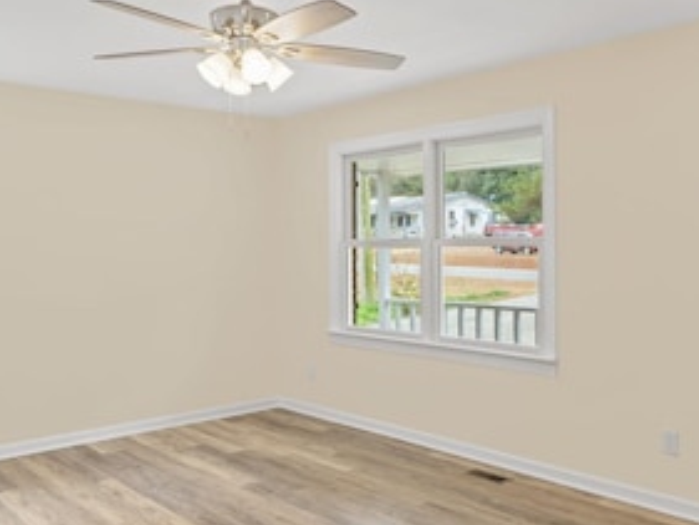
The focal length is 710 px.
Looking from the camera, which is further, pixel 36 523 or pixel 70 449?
pixel 70 449

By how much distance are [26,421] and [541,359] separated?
336 centimetres

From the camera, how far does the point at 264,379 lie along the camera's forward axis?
5.97 m

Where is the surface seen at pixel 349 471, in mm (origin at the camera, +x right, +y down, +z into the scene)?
(7, 1247, 4270)

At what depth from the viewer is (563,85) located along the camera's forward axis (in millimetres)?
3922

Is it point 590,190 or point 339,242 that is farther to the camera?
point 339,242

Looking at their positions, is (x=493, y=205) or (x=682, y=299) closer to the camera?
(x=682, y=299)

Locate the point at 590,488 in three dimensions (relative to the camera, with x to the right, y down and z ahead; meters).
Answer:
(1.32, 1.23, 3.84)

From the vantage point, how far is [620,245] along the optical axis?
3704 millimetres

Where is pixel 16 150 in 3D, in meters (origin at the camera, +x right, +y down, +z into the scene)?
(-2.17, -0.74, 4.69)

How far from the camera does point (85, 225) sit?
497 centimetres

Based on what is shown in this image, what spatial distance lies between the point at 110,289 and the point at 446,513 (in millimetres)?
2872

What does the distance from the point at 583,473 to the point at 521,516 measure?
0.58 meters

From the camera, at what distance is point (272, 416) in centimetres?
565

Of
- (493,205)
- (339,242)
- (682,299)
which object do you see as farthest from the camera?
(339,242)

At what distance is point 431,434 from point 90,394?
7.82 ft

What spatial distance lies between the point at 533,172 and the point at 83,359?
3.29 meters

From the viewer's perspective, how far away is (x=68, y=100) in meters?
4.89

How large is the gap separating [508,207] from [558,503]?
1754 millimetres

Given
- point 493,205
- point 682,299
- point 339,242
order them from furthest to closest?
point 339,242, point 493,205, point 682,299

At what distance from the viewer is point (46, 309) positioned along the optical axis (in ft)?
15.9

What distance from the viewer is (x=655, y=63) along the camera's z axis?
3508 millimetres

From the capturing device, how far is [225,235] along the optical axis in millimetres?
5695
